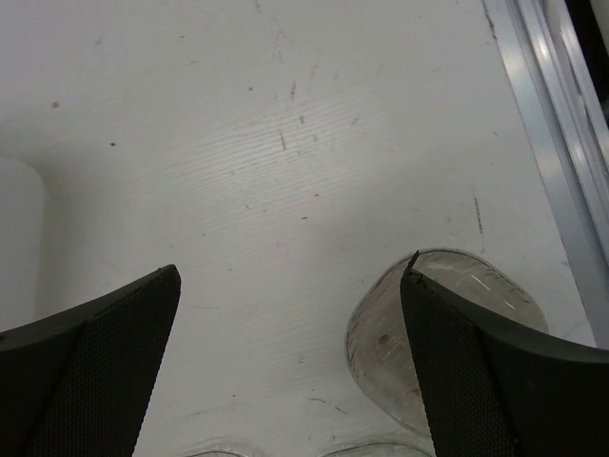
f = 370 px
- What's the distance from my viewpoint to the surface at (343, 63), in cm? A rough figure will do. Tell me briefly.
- The surface at (343, 63) has a depth from the camera of 31 centimetres.
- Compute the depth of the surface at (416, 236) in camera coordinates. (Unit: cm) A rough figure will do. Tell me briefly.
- Relative to the camera, the surface at (416, 236) sits at a depth of 31 centimetres.
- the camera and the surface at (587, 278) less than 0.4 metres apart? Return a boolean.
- true
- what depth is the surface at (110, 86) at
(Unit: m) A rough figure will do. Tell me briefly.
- In this image, the depth of the surface at (110, 86) is roughly 0.35 metres.
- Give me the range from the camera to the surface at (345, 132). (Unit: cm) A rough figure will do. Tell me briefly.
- In this image, the depth of the surface at (345, 132) is roughly 31 centimetres.
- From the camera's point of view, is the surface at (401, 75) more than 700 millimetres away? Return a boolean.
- false
